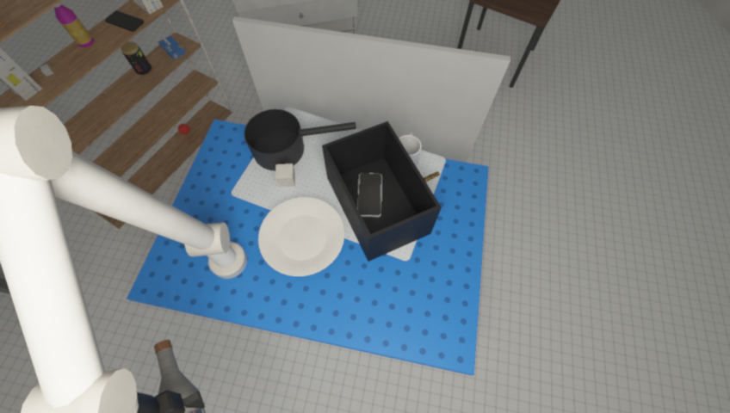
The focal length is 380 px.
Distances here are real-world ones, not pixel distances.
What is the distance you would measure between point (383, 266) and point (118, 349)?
1.36 meters

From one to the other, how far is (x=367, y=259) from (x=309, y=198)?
0.819ft

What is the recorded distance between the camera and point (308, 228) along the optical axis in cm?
109.9

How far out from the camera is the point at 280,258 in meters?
1.05

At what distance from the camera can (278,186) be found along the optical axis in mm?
1160

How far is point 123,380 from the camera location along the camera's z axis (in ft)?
1.46

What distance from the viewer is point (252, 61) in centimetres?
145.8

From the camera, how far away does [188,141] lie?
2154 mm

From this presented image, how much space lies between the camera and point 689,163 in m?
2.11

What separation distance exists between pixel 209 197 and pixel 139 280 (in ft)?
0.97

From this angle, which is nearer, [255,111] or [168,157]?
[168,157]

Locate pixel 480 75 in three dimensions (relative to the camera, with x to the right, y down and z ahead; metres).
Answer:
(0.394, -0.447, 1.296)

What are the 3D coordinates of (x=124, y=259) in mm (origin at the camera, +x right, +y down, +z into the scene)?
(-1166, 257, 1845)

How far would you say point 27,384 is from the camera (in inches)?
62.83

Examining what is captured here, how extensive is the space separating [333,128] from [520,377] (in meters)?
1.31

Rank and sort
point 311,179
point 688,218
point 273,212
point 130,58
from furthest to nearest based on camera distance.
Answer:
point 688,218 > point 130,58 > point 311,179 > point 273,212

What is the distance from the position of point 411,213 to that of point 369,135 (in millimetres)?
259

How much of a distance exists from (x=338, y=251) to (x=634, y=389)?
1.47 meters

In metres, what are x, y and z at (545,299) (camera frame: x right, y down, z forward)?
(0.836, 0.433, 1.763)

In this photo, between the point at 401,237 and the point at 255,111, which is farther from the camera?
the point at 255,111

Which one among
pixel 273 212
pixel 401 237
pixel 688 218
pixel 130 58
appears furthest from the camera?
pixel 688 218

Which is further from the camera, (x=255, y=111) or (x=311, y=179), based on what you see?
(x=255, y=111)

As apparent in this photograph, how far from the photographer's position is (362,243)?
1.02 metres
